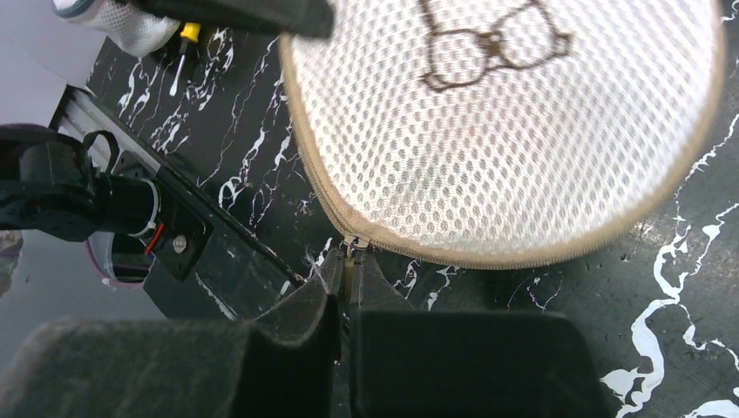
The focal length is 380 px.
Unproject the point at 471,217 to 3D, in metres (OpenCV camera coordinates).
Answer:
(0.034, 0.001, 0.127)

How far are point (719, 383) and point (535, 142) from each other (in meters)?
0.182

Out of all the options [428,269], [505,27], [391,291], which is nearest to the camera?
[391,291]

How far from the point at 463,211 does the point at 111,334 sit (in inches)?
4.32

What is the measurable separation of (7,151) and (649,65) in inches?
16.52

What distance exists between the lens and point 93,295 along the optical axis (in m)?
0.470

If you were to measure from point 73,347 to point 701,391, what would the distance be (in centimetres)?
27.1

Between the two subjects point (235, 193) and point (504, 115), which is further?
point (235, 193)

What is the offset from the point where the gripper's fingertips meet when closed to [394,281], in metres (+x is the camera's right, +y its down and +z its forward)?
(0.026, 0.034, 0.135)

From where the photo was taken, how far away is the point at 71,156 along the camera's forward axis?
1.090ft

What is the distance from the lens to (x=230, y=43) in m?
0.414

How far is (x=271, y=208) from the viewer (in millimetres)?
351

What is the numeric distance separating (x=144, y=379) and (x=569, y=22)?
144 mm

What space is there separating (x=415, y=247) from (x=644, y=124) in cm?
8.1

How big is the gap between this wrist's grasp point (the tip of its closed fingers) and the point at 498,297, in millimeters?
141

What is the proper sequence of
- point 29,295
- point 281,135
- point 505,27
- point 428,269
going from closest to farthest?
point 505,27 → point 428,269 → point 281,135 → point 29,295

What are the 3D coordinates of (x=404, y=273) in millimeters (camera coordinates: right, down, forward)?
(26, 45, 282)

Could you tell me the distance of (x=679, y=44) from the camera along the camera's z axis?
0.370 ft

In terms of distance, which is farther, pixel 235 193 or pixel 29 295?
pixel 29 295

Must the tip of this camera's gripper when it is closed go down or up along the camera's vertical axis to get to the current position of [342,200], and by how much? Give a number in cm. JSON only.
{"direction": "up", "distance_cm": 2.2}

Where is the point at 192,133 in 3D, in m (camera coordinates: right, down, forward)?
(-0.200, -0.089, 0.423)

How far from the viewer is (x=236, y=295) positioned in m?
0.359

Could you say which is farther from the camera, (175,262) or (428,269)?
(175,262)

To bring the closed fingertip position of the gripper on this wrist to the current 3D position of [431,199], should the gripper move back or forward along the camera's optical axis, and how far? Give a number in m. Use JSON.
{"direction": "back", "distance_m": 0.020}

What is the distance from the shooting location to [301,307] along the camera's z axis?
0.281ft

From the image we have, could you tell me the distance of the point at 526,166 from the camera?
12.5 cm

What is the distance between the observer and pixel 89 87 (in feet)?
1.813
